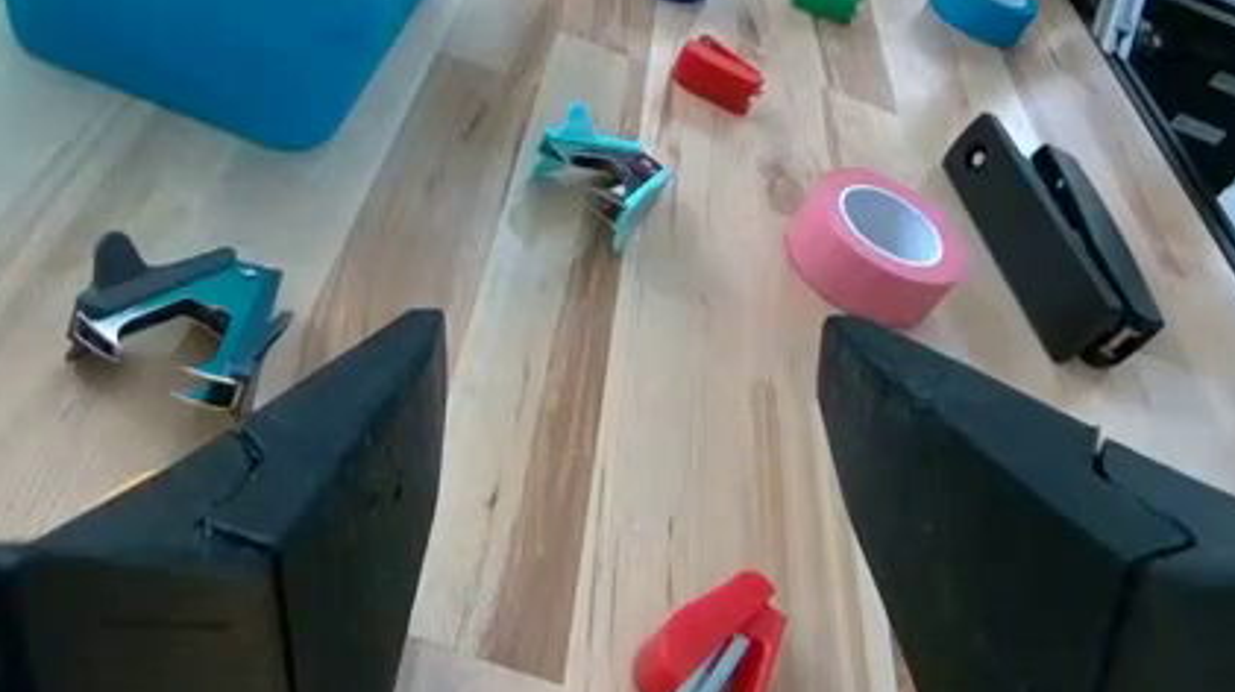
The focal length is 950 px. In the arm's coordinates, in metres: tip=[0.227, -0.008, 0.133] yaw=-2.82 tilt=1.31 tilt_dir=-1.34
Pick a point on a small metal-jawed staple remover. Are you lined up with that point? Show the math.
Small metal-jawed staple remover: pixel (209, 288)
Where the gripper would land if lowered straight down: below the picture
Error right in the picture ≈ -0.067 m
Error up in the picture ≈ 0.107 m
Picture right, in the arm's axes = (cos(yaw), sin(yaw)) = (cos(-2.82), sin(-2.82)) = (-0.949, -0.316)
Picture up, in the arm's axes = (-sin(yaw), cos(yaw)) = (0.316, -0.949)
Move = error right * picture right + error up * picture up = -0.067 * (-0.949, -0.316) + 0.107 * (0.316, -0.949) = (0.097, -0.080) m
New position = tip + move = (0.227, -0.008) + (0.097, -0.080) = (0.324, -0.088) m
Distance to move = sqrt(0.097^2 + (-0.080)^2) = 0.126 m
Lined up (within 0.02 m)? 0.126 >= 0.02, so no
